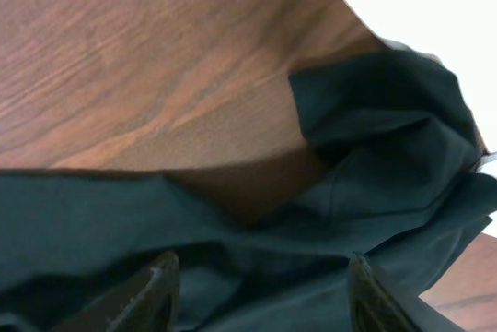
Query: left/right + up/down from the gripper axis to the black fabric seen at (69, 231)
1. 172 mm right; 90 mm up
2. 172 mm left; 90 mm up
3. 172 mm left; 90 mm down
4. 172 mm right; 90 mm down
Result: 3. 172 mm left; 90 mm down
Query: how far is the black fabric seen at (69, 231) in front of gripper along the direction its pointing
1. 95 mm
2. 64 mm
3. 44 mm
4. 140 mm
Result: 4. 140 mm
